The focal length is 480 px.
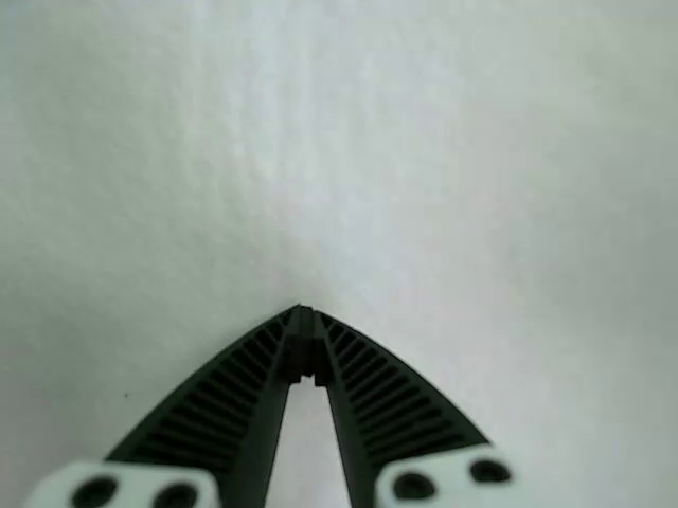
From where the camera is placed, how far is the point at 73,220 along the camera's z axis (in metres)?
0.131

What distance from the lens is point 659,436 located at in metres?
0.123

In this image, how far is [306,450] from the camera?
135 mm

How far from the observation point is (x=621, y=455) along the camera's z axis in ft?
0.411

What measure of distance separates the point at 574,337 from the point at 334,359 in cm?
6.3

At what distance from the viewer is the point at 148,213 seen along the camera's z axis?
5.05 inches

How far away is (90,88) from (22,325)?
0.070 metres

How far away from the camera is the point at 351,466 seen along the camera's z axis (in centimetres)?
8.2

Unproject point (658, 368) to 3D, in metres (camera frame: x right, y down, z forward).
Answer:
(0.080, 0.029, 0.121)

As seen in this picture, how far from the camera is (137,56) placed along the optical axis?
12.1cm

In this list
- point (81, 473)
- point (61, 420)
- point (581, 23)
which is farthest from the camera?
point (61, 420)

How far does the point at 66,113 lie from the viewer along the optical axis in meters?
0.126

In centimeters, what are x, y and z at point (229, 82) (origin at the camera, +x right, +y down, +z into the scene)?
(-2.8, -4.3, 12.0)

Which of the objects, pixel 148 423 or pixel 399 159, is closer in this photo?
pixel 148 423

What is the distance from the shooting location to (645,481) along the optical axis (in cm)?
12.6

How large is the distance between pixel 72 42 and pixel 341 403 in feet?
0.367

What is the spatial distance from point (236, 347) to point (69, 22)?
0.093 m

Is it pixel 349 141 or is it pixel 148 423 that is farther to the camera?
pixel 349 141

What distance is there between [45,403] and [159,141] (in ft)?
0.282

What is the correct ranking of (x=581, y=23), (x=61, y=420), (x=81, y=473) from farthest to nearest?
1. (x=61, y=420)
2. (x=581, y=23)
3. (x=81, y=473)

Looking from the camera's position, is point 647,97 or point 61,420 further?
point 61,420

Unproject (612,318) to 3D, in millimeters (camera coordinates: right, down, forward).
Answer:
(68, 16, 120)

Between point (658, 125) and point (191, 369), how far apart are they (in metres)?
0.133
